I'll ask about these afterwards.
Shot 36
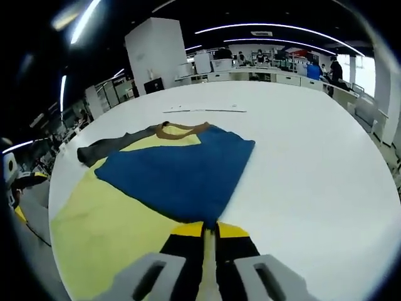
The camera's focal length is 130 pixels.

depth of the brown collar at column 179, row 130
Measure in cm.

About 28 centimeters

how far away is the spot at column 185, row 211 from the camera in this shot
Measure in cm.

About 13 centimeters

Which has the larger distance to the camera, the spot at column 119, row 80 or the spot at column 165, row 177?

The spot at column 119, row 80

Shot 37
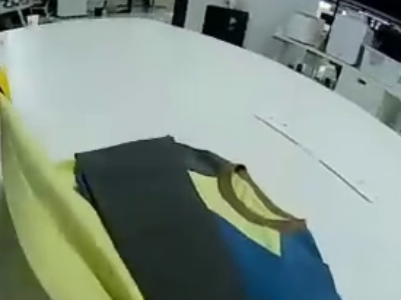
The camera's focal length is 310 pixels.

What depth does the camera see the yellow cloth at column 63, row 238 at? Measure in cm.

About 15 centimeters

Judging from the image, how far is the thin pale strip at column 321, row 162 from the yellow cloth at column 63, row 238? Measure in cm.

About 49 centimeters

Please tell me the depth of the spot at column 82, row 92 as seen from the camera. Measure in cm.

About 61 centimeters

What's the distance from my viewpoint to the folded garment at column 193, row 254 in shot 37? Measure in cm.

About 28 centimeters

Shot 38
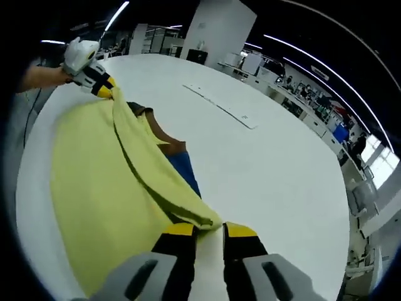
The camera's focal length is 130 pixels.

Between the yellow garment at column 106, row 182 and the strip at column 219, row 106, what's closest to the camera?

The yellow garment

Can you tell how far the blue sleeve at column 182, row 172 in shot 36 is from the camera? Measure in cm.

About 18 centimeters

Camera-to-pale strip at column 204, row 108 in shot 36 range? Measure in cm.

About 38 centimeters

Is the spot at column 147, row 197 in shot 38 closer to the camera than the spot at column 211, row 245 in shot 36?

No

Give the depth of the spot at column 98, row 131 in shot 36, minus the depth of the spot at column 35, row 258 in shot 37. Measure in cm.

43 centimeters

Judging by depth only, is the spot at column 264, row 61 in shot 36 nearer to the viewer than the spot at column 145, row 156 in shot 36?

No

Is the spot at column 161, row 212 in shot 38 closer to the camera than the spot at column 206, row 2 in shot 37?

Yes

